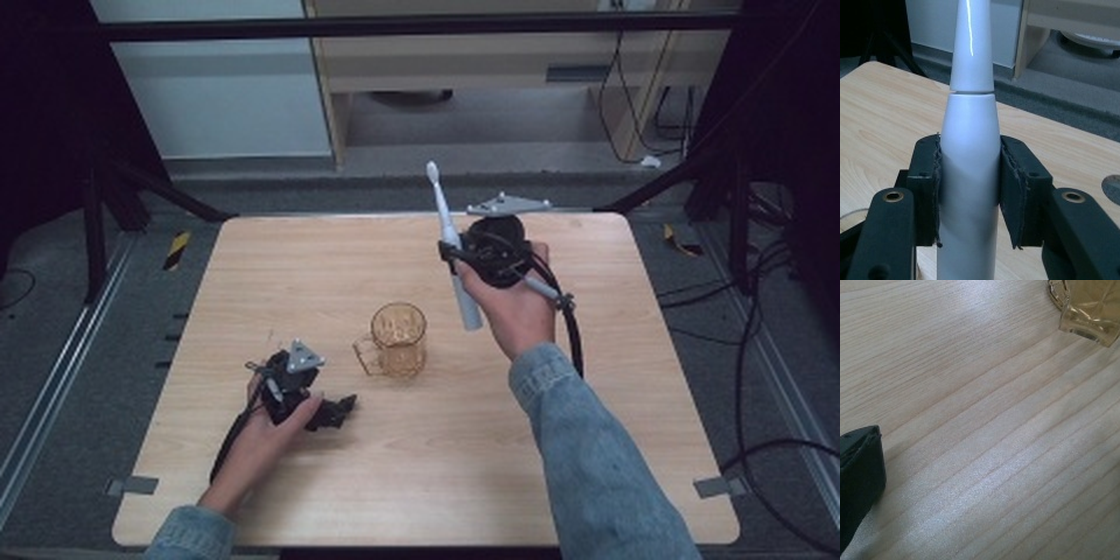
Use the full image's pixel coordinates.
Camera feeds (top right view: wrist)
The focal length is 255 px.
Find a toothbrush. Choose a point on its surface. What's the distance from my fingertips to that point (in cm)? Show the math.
Where the fingertips would meet: pixel (965, 154), depth ≈ 11.2 cm
Toothbrush: pixel (970, 145), depth ≈ 8.5 cm
Ahead = object depth − fingertip depth = 8.5 − 11.2 = -2.7 cm
Right of the fingertips ≈ -0.1 cm
Down from the fingertips ≈ -0.5 cm
Straight-line distance = √(ahead² + right² + down²) = √((-2.7)² + (-0.1)² + (-0.5)²) = 2.7 cm
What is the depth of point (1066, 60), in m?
1.55
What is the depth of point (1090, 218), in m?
0.06
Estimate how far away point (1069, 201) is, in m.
0.07
